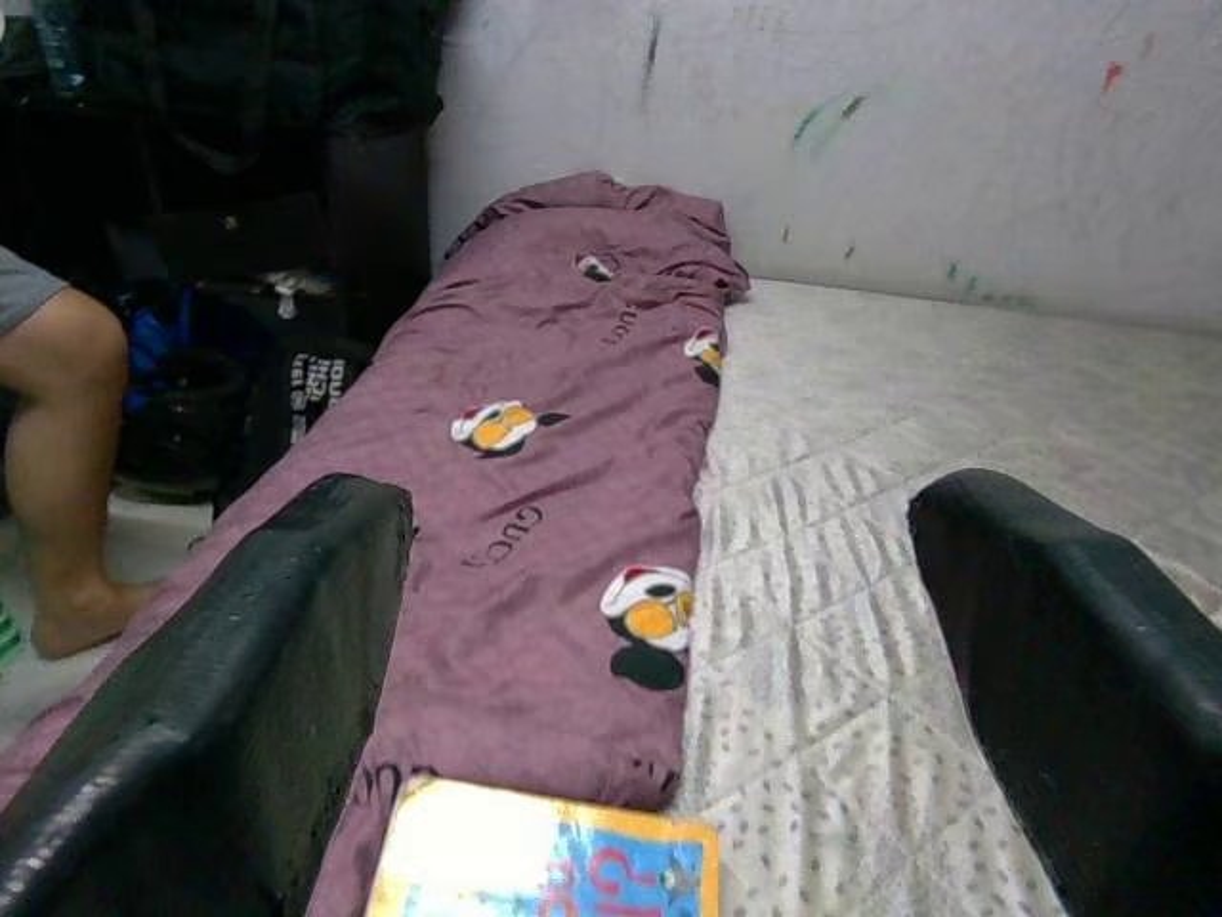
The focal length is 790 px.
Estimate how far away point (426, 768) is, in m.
0.451
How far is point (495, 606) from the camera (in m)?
0.604
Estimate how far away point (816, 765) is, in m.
0.531
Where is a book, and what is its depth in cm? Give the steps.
Pixel: (545, 860)
Edge pixels: (384, 846), (718, 846)
Size in the image = 718 - 384 = 334 px
Real size: about 18.4 cm
Depth = focal length * real size / size in the image = 790 * 18.4 / 334 = 43.5 cm
